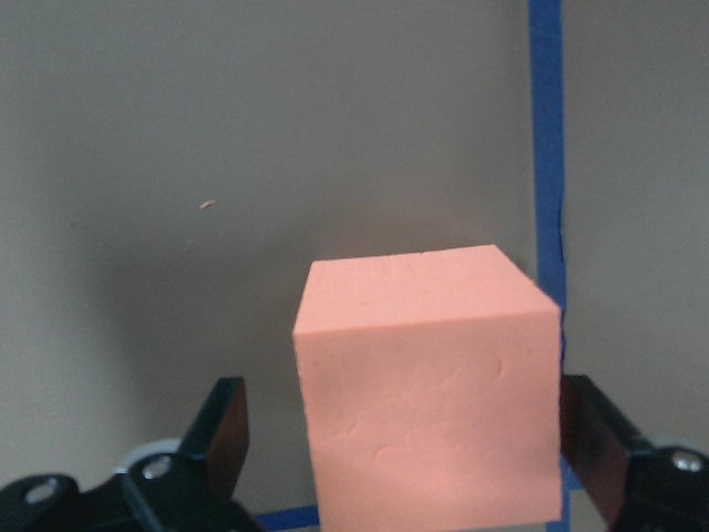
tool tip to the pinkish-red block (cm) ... 4
